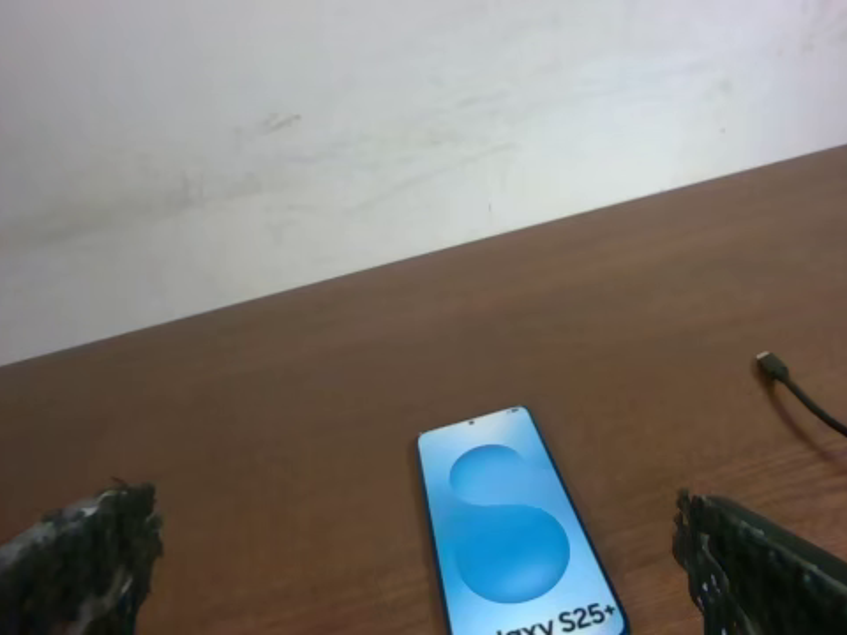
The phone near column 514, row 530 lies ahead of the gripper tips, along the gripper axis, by 14.6 centimetres.
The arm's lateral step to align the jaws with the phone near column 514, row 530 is 4.4 centimetres right.
